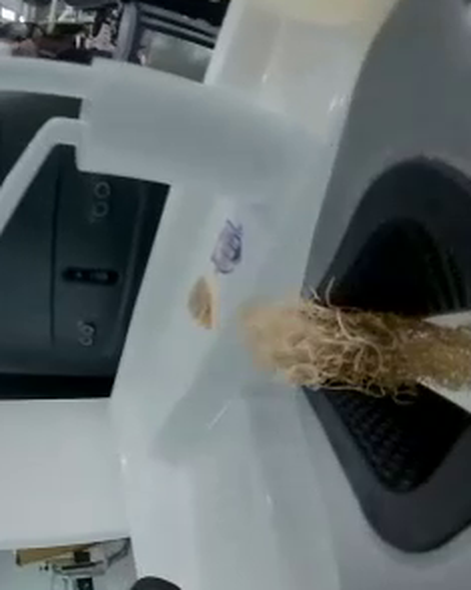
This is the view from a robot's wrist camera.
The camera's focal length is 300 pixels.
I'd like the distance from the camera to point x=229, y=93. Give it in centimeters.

15

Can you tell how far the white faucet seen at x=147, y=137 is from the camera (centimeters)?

13

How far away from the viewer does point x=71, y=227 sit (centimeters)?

37

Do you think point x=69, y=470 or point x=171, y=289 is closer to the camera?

point x=171, y=289

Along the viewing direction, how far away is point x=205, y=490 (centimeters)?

30

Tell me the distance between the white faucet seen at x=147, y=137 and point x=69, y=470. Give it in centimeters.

47

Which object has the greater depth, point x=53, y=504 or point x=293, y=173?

point x=53, y=504

